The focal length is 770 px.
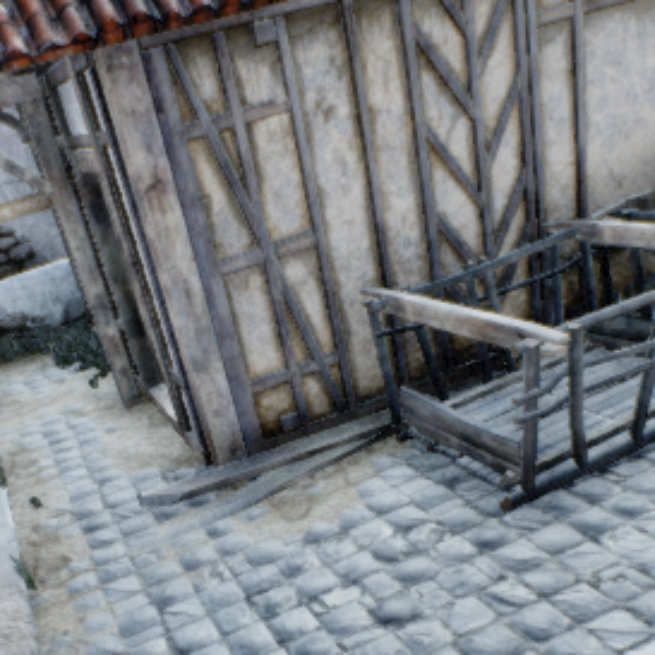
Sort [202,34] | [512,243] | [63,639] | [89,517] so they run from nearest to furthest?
[63,639] → [202,34] → [89,517] → [512,243]

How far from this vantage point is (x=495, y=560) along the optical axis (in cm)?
413

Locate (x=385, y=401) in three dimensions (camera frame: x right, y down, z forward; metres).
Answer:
(0.44, 0.62, 6.19)

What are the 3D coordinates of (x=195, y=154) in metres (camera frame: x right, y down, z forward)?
(-0.87, -1.06, 5.24)

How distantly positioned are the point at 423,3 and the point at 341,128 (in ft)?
3.09

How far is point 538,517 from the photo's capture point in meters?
4.46

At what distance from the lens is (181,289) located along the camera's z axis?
5.33m

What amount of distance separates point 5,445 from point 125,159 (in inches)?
139

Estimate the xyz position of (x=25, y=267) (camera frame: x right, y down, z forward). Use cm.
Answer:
(-421, -78, 1070)

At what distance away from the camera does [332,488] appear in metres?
5.23

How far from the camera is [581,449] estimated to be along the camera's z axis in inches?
182

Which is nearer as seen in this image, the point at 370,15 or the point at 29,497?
the point at 370,15

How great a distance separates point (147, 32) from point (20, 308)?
6393mm

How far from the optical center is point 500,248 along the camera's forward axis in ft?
21.0

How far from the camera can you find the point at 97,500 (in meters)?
5.73

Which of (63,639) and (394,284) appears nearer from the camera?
(63,639)

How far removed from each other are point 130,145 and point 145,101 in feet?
0.87

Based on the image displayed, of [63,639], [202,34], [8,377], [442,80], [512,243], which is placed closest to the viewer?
[63,639]

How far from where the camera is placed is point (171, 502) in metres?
5.33

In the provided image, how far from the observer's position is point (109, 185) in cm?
574

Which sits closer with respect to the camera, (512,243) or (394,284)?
(394,284)

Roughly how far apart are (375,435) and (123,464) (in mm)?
2165

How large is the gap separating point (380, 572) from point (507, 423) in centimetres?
167
